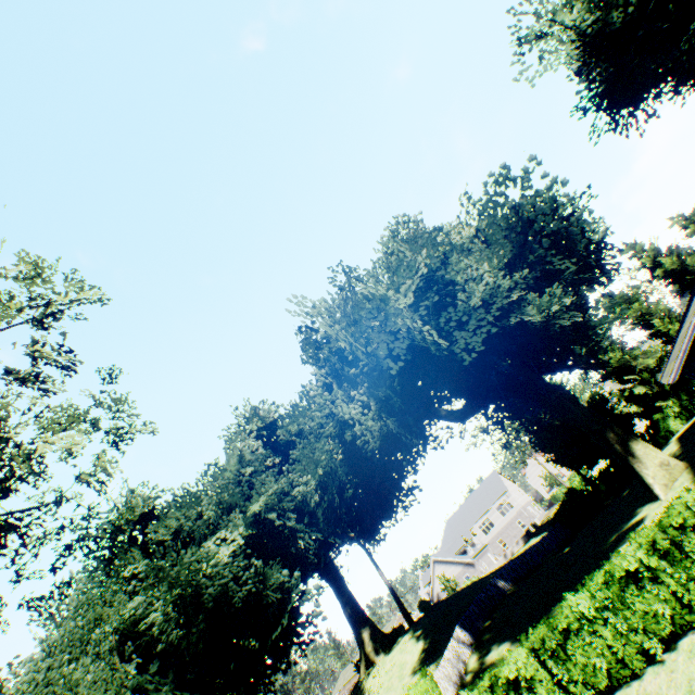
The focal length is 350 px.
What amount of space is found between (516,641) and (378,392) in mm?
15364

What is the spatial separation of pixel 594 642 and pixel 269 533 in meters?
25.9

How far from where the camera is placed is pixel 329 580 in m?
38.0

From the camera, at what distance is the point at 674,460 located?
19.5 metres

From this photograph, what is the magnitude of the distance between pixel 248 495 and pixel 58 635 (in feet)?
49.9

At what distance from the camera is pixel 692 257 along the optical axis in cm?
3262

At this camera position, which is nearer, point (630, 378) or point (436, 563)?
point (630, 378)

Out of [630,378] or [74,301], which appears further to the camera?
[630,378]

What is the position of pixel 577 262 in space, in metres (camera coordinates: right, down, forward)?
(15.48, -5.75, 23.42)

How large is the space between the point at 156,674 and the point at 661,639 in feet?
94.3

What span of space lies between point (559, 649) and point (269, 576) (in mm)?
21589

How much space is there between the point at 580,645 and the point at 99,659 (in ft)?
93.5

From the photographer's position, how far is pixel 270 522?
102 feet

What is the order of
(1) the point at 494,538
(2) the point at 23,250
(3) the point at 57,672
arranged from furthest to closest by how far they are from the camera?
(1) the point at 494,538, (3) the point at 57,672, (2) the point at 23,250

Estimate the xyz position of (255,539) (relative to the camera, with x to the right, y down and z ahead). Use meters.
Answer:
(-7.31, 15.27, 27.69)

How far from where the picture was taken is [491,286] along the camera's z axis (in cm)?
1731

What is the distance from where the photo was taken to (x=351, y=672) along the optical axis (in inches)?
2901

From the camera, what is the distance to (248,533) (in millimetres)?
26656

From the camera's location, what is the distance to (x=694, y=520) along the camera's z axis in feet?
27.6

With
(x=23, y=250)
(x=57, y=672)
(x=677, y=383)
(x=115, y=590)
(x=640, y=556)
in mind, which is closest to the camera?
(x=640, y=556)

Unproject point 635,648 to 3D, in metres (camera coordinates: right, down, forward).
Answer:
(7.14, 7.47, 8.61)

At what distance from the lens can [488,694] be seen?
32.5ft

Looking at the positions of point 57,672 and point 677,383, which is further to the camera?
point 677,383
